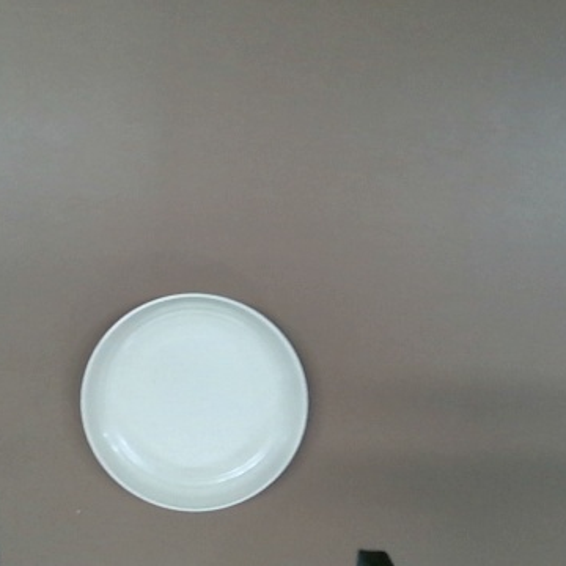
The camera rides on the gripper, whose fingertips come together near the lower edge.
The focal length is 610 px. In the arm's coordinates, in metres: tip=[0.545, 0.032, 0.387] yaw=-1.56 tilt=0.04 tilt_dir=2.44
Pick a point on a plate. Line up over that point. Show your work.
Plate: pixel (195, 398)
Spot straight below the gripper: (217, 346)
Offset right in the image ≈ -0.021 m
Offset up in the image ≈ -0.048 m
Image right, in the arm's axes = (cos(yaw), sin(yaw)) = (cos(-1.56), sin(-1.56)) = (0.011, -1.000)
Image up, in the arm's axes = (-sin(yaw), cos(yaw)) = (1.000, 0.011)
Move = offset right × image right + offset up × image up = -0.021 × (0.011, -1.000) + (-0.048) × (1.000, 0.011) = (-0.048, 0.020) m
Target = tip + move = (0.545, 0.032) + (-0.048, 0.020) = (0.497, 0.052) m
Length of the move = √((-0.048)² + 0.020²) = 0.052 m
Lined up to begin with (within 0.02 m)? 0.052 ≥ 0.02, so no
